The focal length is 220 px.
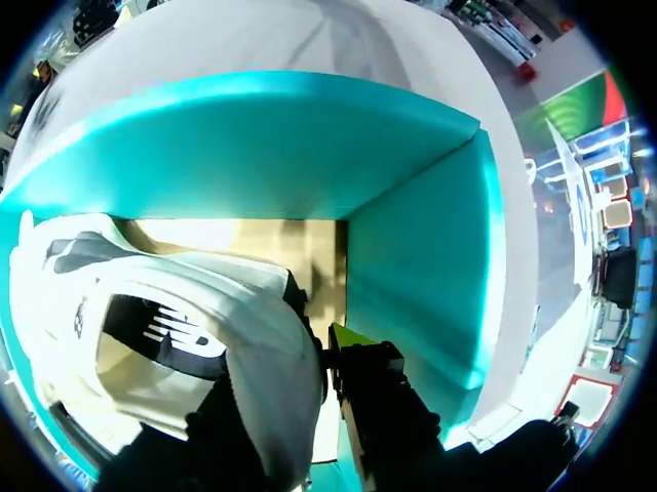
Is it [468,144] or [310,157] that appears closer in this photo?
[468,144]

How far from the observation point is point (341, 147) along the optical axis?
62mm

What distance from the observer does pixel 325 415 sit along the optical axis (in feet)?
0.546

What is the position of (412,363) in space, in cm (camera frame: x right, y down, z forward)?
(3.9, 5.1, 7.8)

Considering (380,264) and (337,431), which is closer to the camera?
(380,264)

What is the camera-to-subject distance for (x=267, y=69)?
181 mm

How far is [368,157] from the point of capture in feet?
0.222

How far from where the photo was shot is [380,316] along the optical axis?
114mm

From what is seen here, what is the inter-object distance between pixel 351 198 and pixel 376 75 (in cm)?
21.2

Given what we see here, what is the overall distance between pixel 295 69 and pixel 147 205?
20.9 centimetres

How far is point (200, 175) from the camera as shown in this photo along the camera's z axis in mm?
76

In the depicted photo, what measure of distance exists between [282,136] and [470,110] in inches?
13.78

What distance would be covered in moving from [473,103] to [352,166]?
0.355 m

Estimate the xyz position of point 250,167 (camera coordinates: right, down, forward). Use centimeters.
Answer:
(-2.6, -2.9, 7.4)

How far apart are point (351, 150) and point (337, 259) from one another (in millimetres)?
119

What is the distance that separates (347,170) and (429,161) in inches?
1.23

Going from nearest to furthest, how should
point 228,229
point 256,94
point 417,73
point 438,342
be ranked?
1. point 256,94
2. point 438,342
3. point 228,229
4. point 417,73

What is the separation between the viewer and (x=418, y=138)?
53 millimetres

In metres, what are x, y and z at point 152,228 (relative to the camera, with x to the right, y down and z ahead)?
(-0.149, -0.015, 0.149)

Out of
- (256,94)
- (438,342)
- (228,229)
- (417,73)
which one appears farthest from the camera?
(417,73)

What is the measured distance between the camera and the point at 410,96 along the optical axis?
4.2 centimetres

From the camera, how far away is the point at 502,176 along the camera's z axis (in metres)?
0.229

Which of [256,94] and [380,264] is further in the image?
[380,264]
